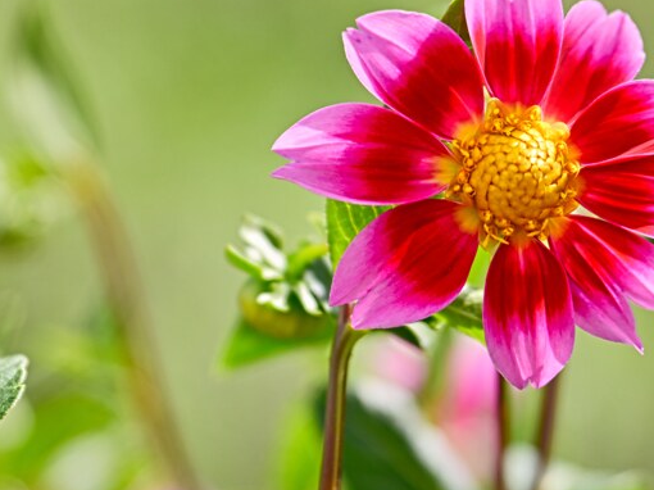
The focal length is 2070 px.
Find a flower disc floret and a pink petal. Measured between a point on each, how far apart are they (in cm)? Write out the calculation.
Flower disc floret: at (514, 173), depth ≈ 34.0 cm
Pink petal: at (362, 155), depth ≈ 33.2 cm
Gap across the image ≈ 2.6 cm
Depth gap = 34.0 - 33.2 = 0.8 cm
Distance = √(gap across the image² + depth gap²) = √(2.6² + 0.8²) = 2.7 cm
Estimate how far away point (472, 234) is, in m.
0.341
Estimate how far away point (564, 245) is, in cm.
34.0
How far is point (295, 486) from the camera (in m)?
0.509
